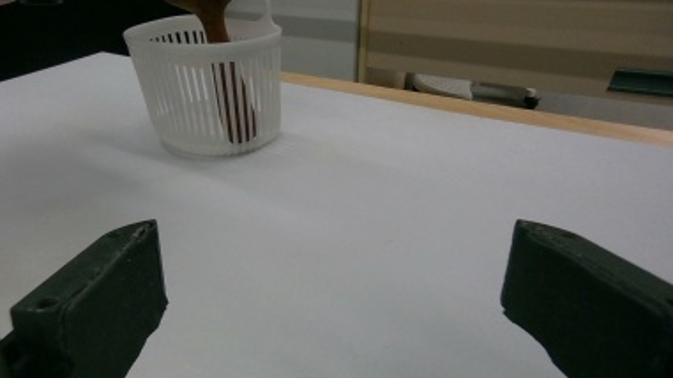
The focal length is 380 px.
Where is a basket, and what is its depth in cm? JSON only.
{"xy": [209, 83], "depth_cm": 29.5}
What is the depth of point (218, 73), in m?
0.290
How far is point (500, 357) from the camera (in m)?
0.177
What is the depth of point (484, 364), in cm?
17.5
